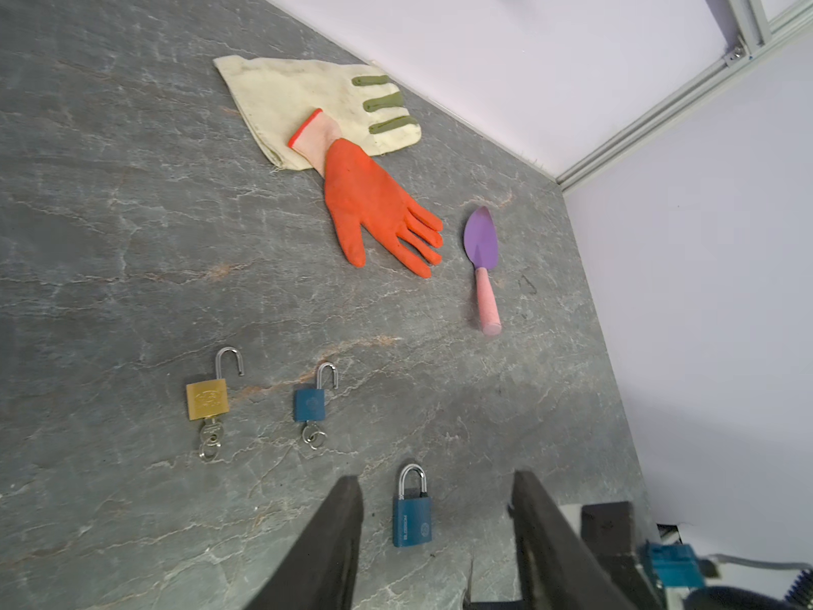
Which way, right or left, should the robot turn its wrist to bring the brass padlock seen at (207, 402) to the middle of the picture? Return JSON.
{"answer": "left"}
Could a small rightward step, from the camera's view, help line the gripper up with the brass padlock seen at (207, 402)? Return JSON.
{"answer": "no"}
